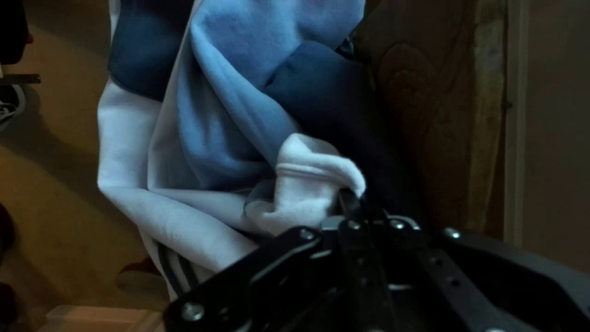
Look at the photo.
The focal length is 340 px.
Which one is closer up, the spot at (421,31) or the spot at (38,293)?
spot at (421,31)

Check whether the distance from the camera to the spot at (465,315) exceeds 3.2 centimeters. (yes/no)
yes

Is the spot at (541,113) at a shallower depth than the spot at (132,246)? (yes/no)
yes

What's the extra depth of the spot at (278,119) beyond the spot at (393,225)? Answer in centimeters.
15.0

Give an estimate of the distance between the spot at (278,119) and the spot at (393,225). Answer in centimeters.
17.0

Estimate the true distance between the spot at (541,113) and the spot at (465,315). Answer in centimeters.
92.7

